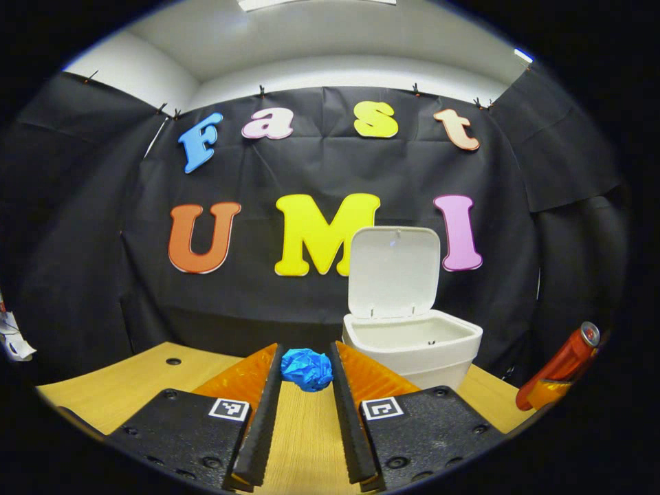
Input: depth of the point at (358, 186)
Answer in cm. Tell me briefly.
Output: 70.6 centimetres or so.
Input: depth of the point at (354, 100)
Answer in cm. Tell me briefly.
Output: 75.6 centimetres or so.
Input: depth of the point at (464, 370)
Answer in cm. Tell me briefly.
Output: 24.0 centimetres or so.
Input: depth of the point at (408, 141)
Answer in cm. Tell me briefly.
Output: 73.8 centimetres or so.
